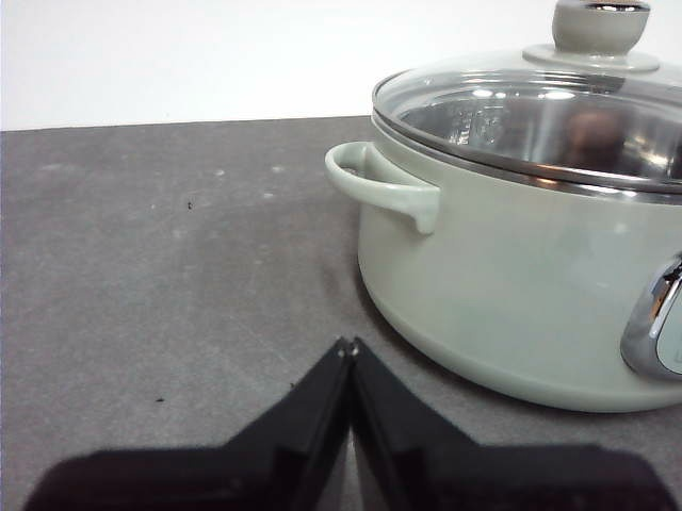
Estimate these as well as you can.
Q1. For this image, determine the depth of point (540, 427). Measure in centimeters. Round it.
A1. Around 25 cm.

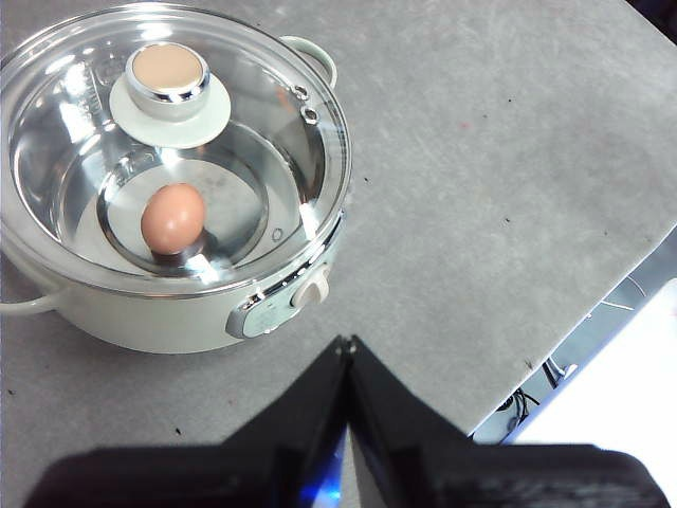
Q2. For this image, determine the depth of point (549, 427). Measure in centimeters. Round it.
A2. Around 48 cm.

